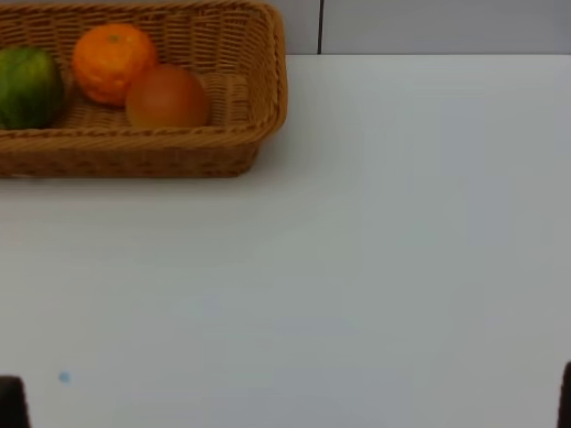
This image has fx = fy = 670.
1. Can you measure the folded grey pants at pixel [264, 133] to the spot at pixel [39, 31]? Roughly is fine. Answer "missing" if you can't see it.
missing
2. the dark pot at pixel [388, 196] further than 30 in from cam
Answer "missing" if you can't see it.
missing
